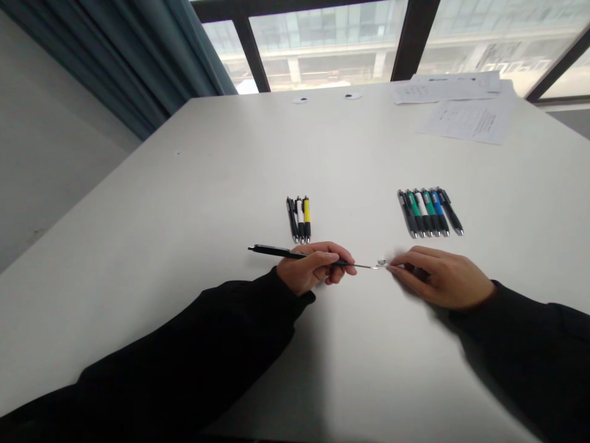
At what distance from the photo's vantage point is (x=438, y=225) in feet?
1.016

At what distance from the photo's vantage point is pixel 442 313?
0.763ft

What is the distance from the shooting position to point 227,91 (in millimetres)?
1043

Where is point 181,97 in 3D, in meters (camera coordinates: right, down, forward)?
(-0.602, -0.886, 1.102)

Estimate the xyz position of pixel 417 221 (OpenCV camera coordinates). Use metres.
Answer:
(0.219, -0.001, 0.321)

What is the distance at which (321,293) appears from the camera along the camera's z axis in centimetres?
28.6

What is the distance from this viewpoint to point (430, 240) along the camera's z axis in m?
0.304

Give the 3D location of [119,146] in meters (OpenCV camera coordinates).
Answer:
(-1.046, -0.603, 1.282)

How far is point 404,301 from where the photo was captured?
0.255 meters

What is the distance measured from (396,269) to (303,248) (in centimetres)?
14.8

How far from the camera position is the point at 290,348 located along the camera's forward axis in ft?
0.747

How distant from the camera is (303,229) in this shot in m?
0.354

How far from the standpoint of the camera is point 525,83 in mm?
968
